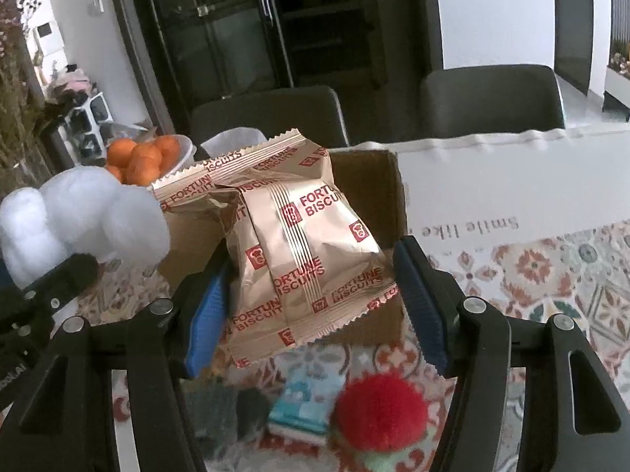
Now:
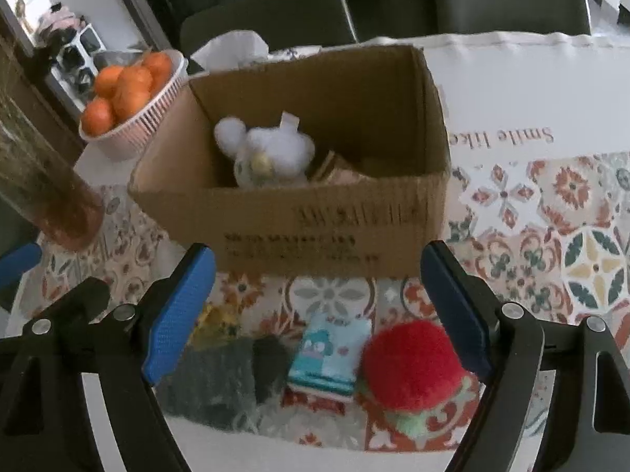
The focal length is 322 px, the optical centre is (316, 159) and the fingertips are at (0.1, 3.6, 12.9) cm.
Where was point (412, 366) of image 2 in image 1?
[382, 409]
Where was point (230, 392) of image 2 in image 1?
[214, 426]
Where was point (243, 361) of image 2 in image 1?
[228, 402]
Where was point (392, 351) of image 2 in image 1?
[364, 396]
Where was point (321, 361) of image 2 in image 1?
[299, 406]
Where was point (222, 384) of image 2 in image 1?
[208, 419]
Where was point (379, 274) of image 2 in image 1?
[354, 342]
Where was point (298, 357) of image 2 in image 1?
[278, 403]
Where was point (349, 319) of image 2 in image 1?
[325, 374]
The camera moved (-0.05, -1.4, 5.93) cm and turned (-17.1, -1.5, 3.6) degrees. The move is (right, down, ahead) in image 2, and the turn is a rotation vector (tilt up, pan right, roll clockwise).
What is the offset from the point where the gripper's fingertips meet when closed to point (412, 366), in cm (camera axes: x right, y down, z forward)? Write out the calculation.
Same point in image 1: (382, 409)
Lens distortion: too large to triangulate
Depth ≈ 17.3 cm
Right of the camera ≈ 6.4 cm
Down from the camera ≈ 13.6 cm
Offset = (right, down, depth) - fingertips = (6.4, 13.6, 17.3) - (0.1, 3.6, 12.9) = (6.3, 10.0, 4.4) cm
If I closed now, would that point be between the fingertips? no
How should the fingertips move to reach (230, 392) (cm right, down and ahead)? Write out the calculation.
Same point in image 1: (214, 426)
Lens distortion: too large to triangulate
Depth ≈ 19.3 cm
Right of the camera ≈ -6.5 cm
Down from the camera ≈ 17.8 cm
Offset = (right, down, depth) - fingertips = (-6.5, 17.8, 19.3) - (0.1, 3.6, 12.9) = (-6.6, 14.2, 6.4) cm
If I closed now, would that point be between the fingertips? no
